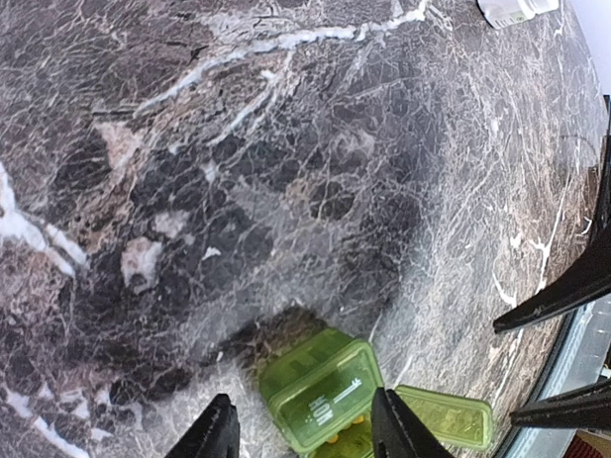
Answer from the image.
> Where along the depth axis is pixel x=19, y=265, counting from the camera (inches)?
About 3 inches.
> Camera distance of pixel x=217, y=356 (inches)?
About 4 inches.
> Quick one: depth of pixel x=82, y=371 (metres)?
About 0.08 metres.
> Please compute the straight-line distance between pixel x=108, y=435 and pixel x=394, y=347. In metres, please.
About 0.13 metres.
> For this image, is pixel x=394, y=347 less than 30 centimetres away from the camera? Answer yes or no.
Yes.
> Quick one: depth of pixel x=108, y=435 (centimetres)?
About 9 centimetres.
